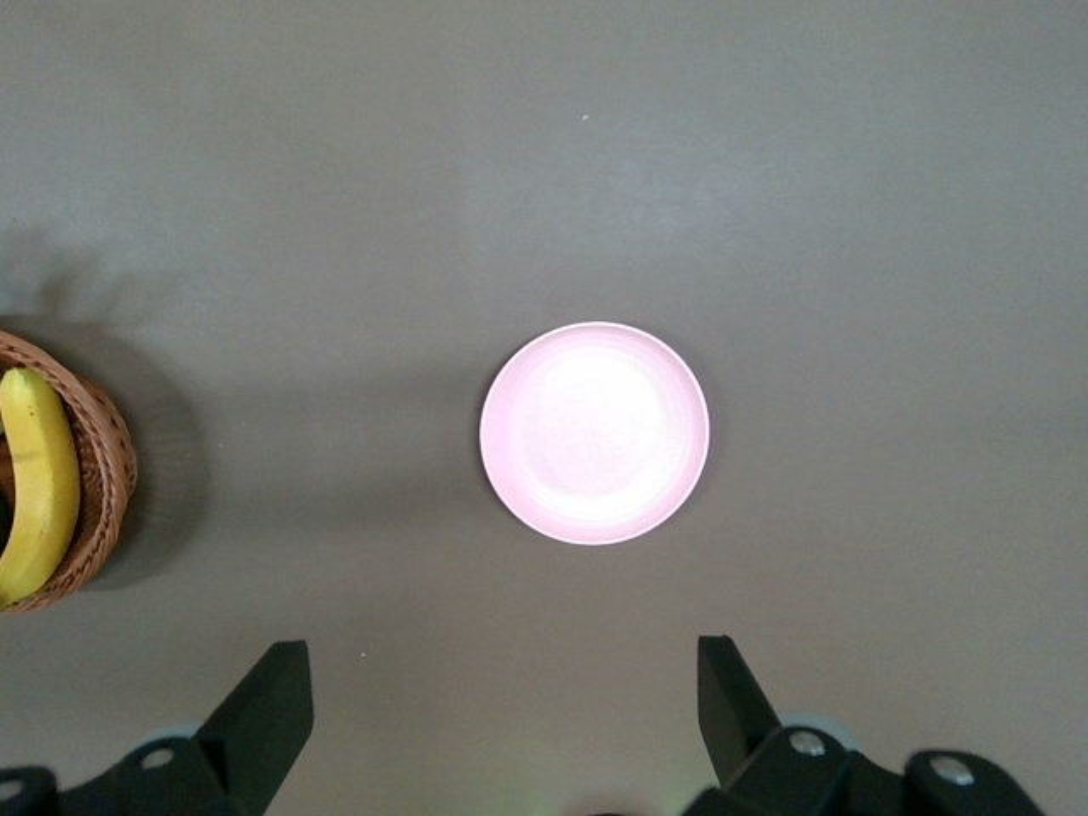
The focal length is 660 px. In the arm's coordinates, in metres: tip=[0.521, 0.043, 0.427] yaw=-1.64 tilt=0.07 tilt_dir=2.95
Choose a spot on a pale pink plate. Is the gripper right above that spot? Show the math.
Pale pink plate: at (594, 432)
Spot straight below the gripper: (535, 390)
Gap right in the image ≈ 0.052 m
Gap up in the image ≈ -0.039 m
Image right, in the arm's axes = (cos(yaw), sin(yaw)) = (cos(-1.64), sin(-1.64)) = (-0.069, -0.998)
Image up, in the arm's axes = (-sin(yaw), cos(yaw)) = (0.998, -0.069)
Move = gap right * image right + gap up * image up = 0.052 * (-0.069, -0.998) + (-0.039) * (0.998, -0.069) = (-0.043, -0.049) m
Target = tip + move = (0.521, 0.043) + (-0.043, -0.049) = (0.478, -0.006) m
Distance to move = sqrt((-0.043)^2 + (-0.049)^2) = 0.065 m
Lined up (within 0.02 m)? 0.065 >= 0.02, so no
